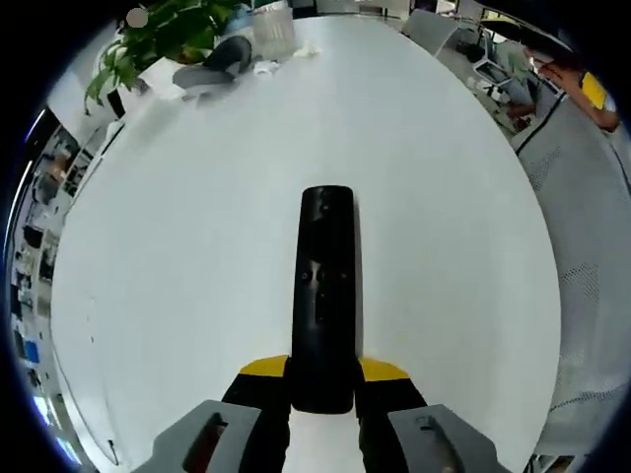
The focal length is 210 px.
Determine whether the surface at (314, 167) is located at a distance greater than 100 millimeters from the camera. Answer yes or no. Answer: Yes.
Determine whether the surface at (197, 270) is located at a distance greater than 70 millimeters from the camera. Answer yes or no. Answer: Yes.
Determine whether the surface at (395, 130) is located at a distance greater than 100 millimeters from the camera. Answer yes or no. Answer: Yes.
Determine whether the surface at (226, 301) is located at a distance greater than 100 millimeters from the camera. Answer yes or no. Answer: Yes.
